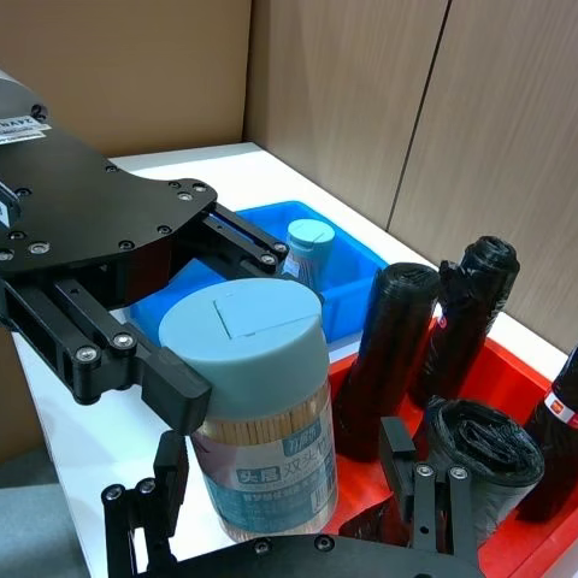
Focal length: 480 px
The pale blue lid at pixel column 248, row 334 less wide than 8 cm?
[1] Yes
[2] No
1
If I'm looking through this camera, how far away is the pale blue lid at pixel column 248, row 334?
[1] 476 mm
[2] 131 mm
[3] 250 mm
2
